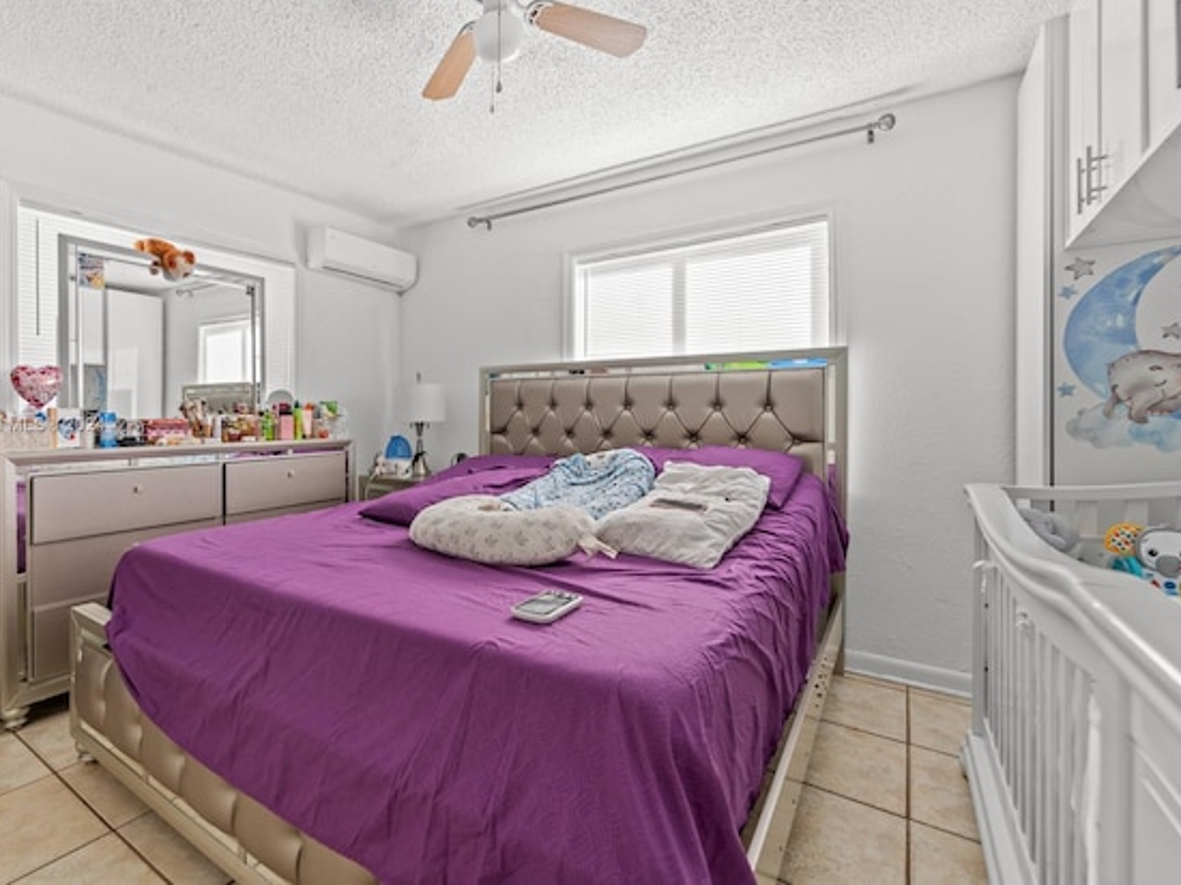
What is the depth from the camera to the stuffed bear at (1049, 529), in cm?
164.6
